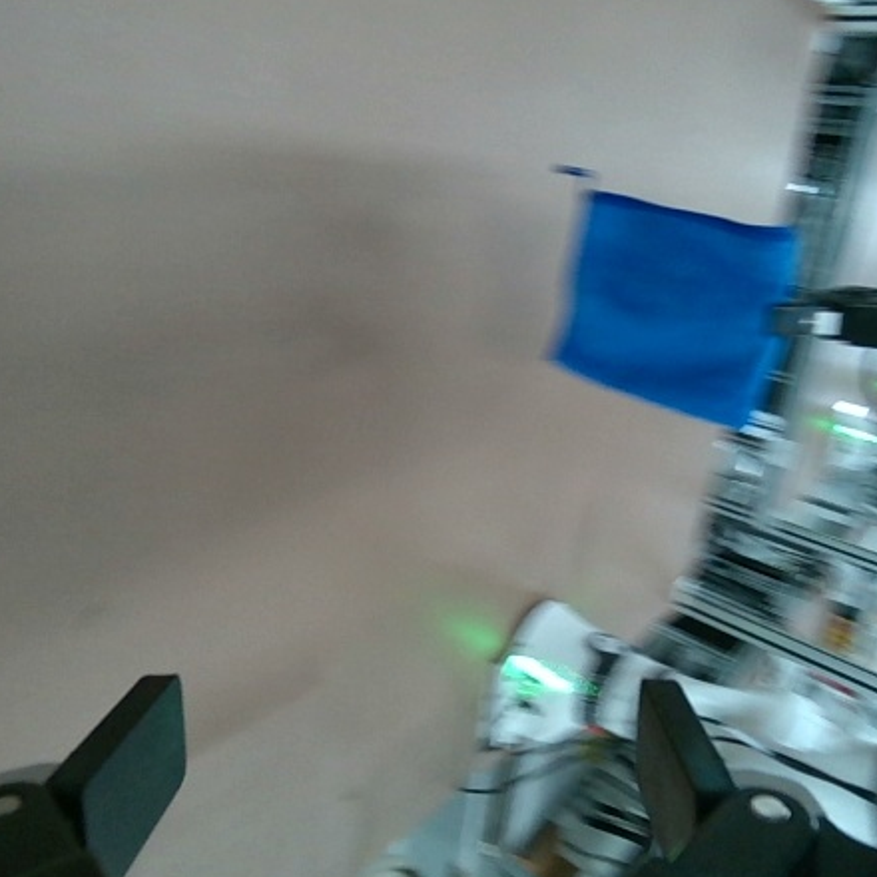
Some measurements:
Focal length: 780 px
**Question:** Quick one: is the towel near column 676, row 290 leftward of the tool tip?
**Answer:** nope

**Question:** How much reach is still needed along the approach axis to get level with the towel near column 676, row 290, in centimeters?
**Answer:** 39.2cm

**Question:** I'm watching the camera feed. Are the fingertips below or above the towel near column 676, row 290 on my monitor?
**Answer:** below

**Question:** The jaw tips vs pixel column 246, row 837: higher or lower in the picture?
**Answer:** higher

